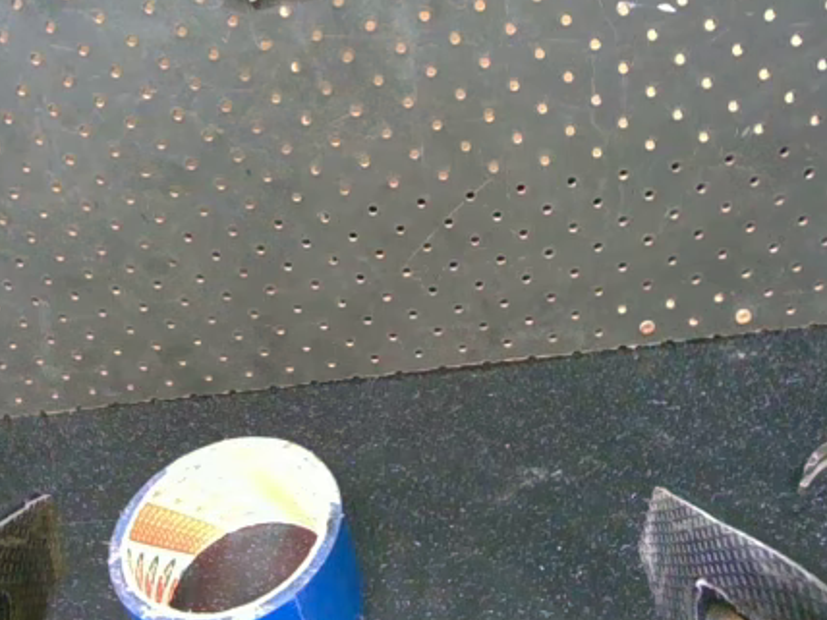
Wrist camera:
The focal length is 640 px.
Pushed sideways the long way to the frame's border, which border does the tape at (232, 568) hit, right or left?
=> right
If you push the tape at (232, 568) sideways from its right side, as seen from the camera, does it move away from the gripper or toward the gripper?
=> away from the gripper
